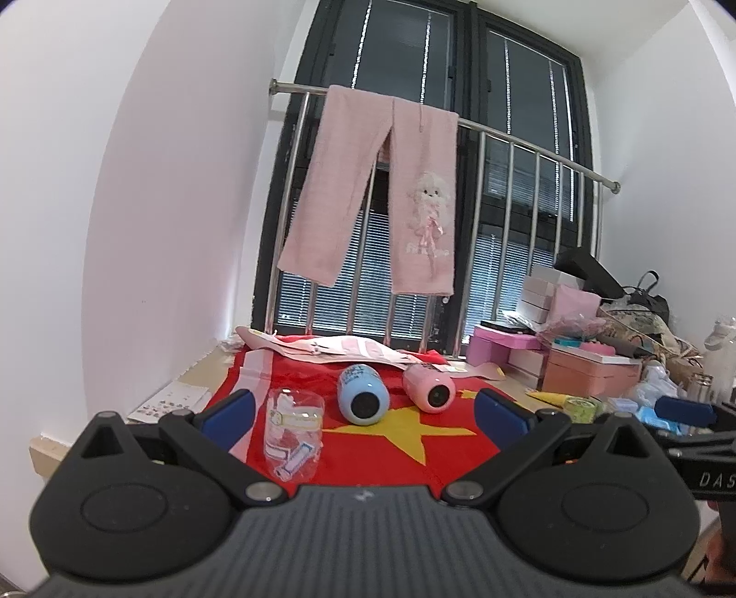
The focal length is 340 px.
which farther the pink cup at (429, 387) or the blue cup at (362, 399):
pink cup
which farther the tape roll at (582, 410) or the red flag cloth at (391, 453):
tape roll
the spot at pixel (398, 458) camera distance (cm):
43
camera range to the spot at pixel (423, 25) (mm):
1179
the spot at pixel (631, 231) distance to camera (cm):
116
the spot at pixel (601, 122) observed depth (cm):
131
